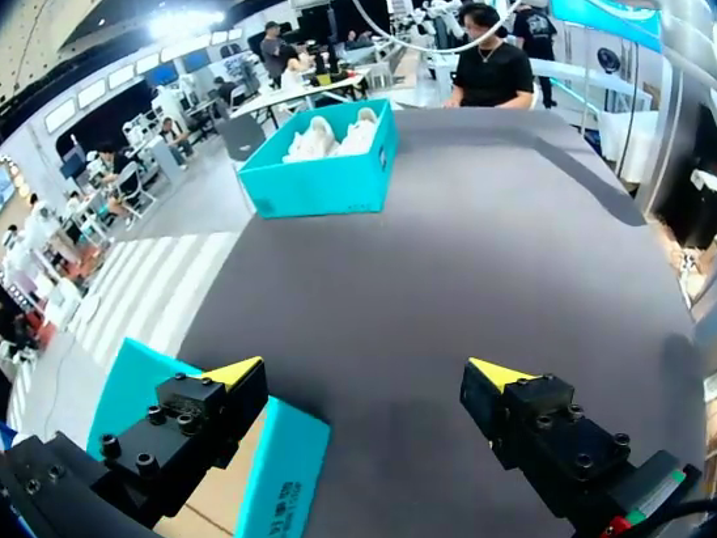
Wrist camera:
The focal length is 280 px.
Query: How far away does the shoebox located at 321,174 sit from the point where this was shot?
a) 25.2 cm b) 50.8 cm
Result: b
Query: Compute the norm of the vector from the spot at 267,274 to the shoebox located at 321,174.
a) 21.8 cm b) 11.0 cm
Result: a
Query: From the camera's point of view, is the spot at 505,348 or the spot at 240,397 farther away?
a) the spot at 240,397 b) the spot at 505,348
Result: b
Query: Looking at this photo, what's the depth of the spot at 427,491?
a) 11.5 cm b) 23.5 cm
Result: b
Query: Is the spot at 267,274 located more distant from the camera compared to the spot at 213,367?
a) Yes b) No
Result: a
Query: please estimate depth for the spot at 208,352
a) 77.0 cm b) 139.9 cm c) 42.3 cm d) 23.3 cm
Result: c
